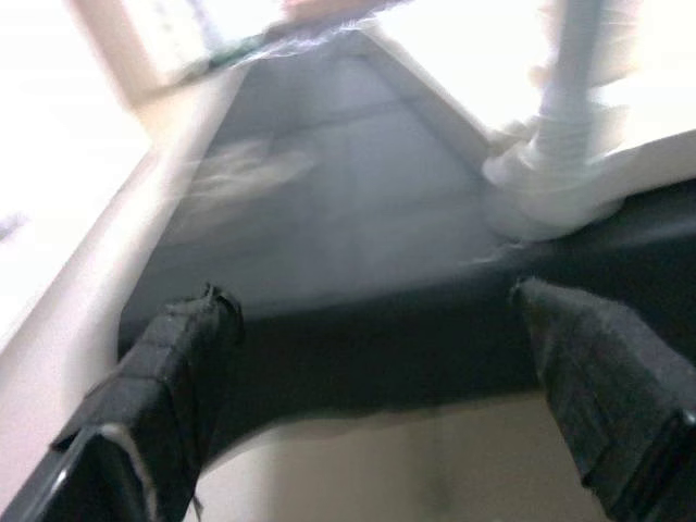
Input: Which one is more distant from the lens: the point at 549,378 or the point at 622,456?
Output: point at 549,378
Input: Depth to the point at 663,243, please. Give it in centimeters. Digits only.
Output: 23.5
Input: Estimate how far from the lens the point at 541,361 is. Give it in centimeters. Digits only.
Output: 9.3
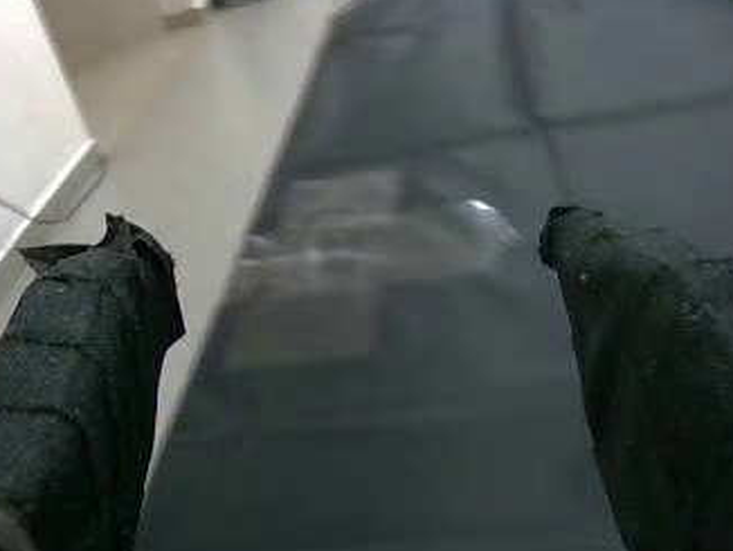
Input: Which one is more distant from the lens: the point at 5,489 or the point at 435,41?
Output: point at 435,41
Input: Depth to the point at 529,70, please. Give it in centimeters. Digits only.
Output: 49.7
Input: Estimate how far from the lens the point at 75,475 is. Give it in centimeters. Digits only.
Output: 6.8
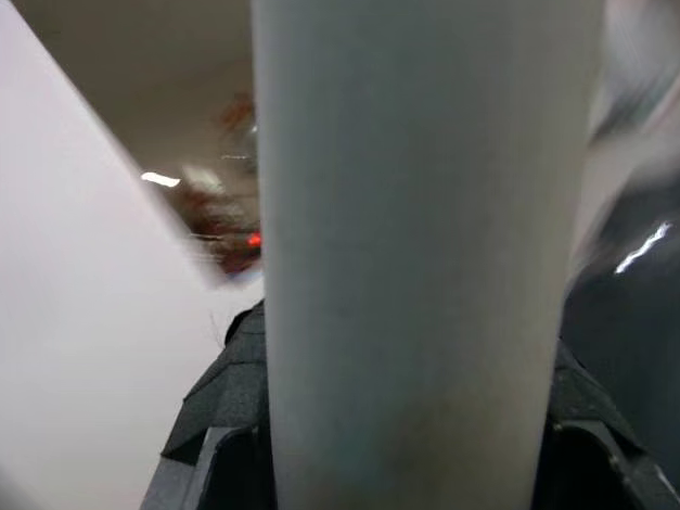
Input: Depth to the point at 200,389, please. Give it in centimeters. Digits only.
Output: 7.0
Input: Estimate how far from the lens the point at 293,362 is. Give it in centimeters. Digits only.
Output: 5.6
